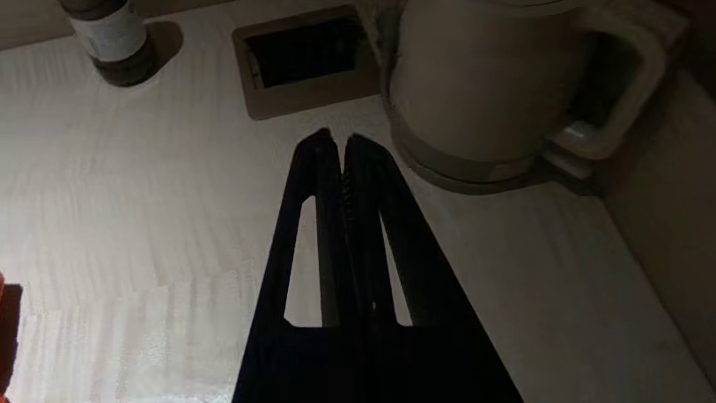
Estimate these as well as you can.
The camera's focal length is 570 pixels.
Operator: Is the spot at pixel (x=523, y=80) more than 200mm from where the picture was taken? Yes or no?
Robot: Yes.
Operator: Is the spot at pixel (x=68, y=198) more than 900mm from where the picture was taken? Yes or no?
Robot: No.
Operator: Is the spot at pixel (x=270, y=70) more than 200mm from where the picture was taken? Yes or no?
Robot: Yes.
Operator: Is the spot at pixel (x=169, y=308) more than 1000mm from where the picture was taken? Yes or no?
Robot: No.
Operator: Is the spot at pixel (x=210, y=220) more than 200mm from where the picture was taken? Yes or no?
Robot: Yes.
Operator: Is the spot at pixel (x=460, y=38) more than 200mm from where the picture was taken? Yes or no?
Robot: Yes.
